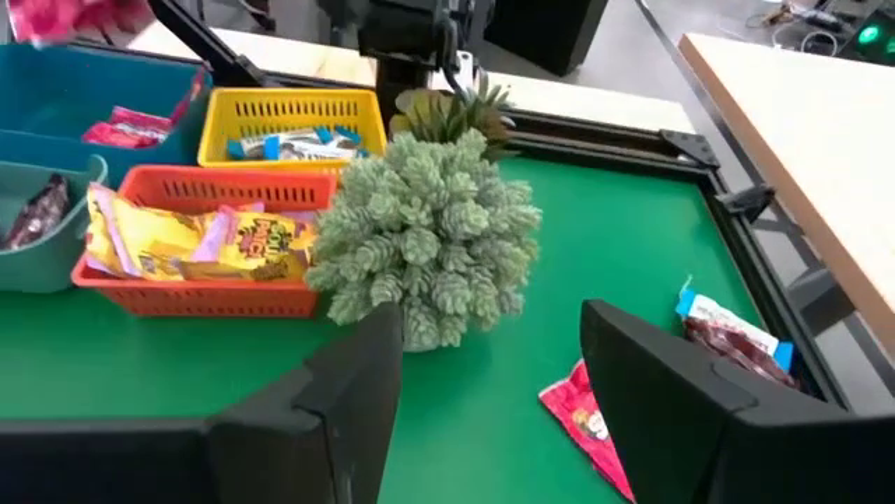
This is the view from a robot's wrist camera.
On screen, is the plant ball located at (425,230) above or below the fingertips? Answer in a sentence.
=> In the camera image, the plant ball located at (425,230) is above the fingertips.
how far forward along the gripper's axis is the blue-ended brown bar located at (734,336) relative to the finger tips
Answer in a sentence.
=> Along the gripper's pointing direction, the blue-ended brown bar located at (734,336) lies ahead of the fingertips by 21.6 centimetres.
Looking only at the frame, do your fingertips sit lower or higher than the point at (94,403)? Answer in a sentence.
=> In the frame, the fingertips appear higher than the point at (94,403).
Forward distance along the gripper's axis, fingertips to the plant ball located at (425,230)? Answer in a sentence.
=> In the pointing direction, the distance still to close between the jaws and the plant ball located at (425,230) is 14.1 centimetres.
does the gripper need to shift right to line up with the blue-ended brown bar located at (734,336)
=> Yes.
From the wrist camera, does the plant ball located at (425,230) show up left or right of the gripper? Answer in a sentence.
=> To line up with the plant ball located at (425,230), the gripper must shift left.
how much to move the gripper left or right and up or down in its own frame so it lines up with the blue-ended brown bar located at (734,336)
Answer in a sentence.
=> In the gripper's own frame, pointing the fingers straight at the blue-ended brown bar located at (734,336) calls for a shift of 21.9 centimetres right and 13.5 centimetres down.
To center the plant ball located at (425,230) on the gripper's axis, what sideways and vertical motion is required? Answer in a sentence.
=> Aligning the claw with the plant ball located at (425,230) in the gripper's frame takes 2.2 centimetres left and 2.2 centimetres down.
